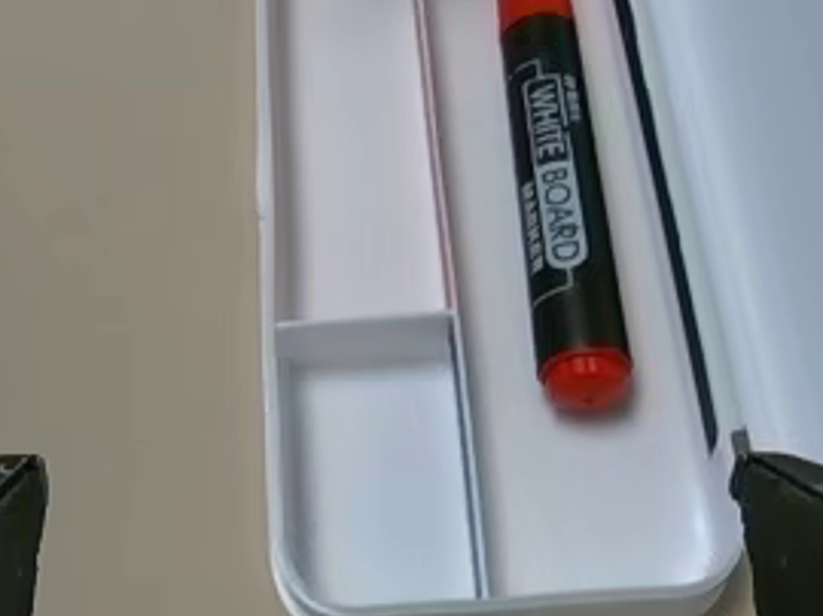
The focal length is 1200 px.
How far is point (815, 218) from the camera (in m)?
0.213
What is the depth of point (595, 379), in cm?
22.4
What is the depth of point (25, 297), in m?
0.261
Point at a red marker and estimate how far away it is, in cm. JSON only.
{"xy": [562, 199], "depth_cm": 24.0}
